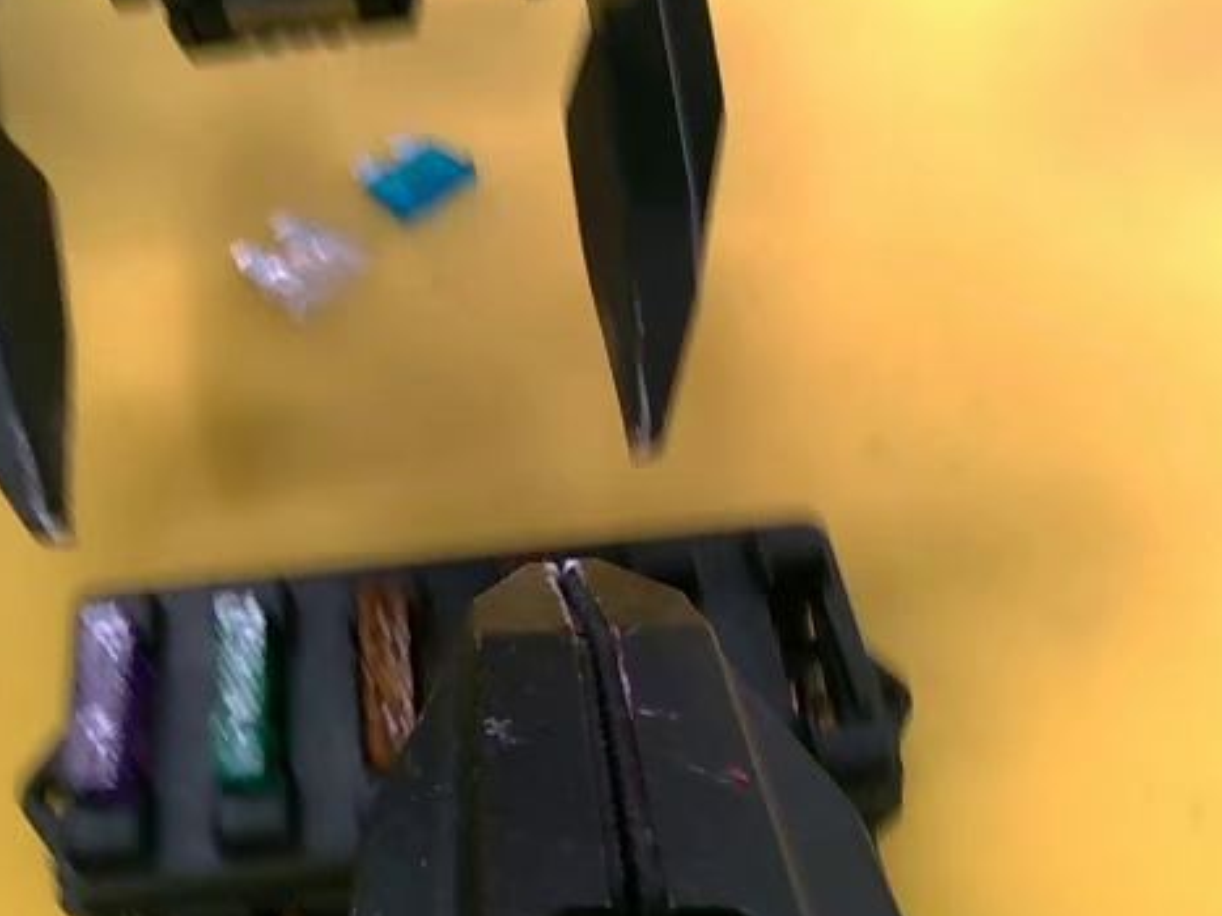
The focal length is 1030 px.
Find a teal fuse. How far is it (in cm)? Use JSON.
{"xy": [249, 679], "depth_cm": 11.7}
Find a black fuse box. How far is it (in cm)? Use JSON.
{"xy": [192, 914], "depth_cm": 11.4}
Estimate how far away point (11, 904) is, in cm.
13.0
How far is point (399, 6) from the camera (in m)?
0.14
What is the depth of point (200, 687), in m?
0.12
